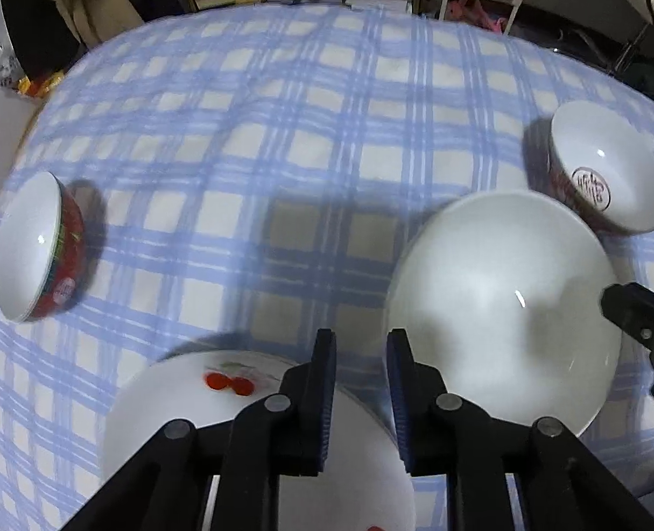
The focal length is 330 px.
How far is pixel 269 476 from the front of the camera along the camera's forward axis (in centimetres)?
5.7

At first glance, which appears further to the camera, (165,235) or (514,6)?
(514,6)

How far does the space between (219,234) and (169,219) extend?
0.045 metres

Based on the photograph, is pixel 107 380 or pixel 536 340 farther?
pixel 107 380

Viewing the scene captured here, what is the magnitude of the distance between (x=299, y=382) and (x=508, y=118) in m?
0.251

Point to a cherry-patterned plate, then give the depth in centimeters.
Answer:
(324, 509), 15.9 centimeters

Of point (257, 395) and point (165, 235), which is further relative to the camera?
point (165, 235)

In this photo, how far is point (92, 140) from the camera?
0.249 m

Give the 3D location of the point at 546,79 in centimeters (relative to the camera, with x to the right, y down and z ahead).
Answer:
(21.5, -18.7, 24.0)

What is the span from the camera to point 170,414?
17.0 centimetres

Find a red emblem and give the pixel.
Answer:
(592, 189)

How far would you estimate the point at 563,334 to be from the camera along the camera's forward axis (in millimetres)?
146

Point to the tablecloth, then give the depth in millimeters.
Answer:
[310,131], 225 millimeters

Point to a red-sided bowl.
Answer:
[40, 248]

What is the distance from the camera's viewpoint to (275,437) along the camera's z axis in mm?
71

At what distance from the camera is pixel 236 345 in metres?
0.192

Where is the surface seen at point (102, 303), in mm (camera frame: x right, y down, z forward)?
(-167, 29, 204)

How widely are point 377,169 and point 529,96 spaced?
16.9cm

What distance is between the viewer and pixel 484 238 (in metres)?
0.156

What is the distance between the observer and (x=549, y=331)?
0.497 feet

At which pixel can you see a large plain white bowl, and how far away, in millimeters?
(500, 302), 164 millimeters

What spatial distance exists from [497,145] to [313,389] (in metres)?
0.220
